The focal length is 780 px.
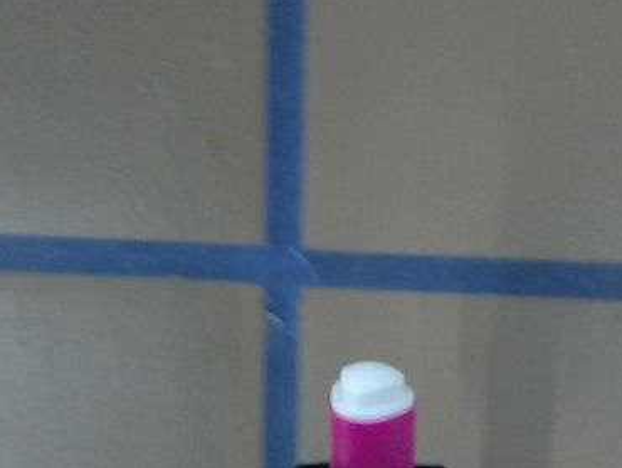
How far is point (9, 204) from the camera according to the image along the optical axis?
0.208m

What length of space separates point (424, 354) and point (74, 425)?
0.321ft

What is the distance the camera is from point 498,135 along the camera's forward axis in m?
0.201

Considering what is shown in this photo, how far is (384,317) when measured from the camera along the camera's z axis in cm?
20.9

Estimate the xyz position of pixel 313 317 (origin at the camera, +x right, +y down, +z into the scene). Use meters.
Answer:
(0.001, 0.022, 0.209)

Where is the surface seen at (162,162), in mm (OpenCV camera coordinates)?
(-39, -19, 205)

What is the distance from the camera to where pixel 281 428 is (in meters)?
0.214

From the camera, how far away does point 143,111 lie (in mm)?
203

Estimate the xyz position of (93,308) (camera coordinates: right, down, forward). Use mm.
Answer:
(-59, 20, 211)

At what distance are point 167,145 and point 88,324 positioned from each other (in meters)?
0.053

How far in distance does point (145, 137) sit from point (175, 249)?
0.100ft

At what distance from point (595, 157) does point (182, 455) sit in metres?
0.136

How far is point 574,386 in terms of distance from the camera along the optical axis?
0.210 metres

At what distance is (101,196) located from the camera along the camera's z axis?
20.7cm

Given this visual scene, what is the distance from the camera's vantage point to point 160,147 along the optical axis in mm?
204

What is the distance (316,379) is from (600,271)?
3.16 inches

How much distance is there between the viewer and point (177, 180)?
0.673ft
